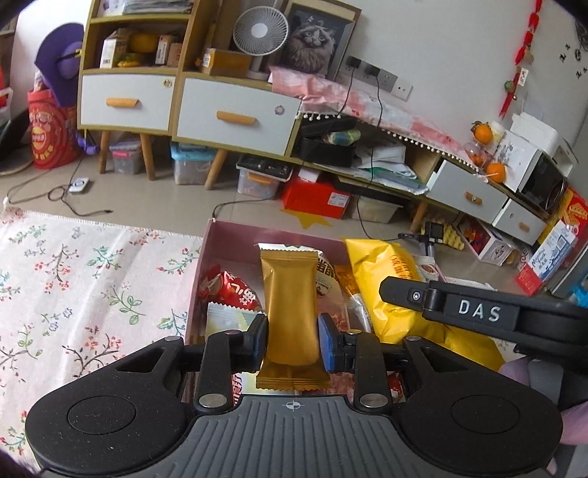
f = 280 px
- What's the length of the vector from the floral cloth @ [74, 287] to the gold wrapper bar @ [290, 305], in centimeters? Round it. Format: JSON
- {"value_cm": 19}
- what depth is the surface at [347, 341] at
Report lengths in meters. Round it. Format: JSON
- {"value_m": 0.10}
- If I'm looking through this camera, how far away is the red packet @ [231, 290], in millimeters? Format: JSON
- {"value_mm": 194}
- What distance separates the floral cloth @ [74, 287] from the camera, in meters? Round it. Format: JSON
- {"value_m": 0.18}
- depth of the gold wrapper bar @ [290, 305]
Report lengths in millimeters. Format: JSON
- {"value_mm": 153}
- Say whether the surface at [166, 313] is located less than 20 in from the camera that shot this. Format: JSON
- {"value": true}
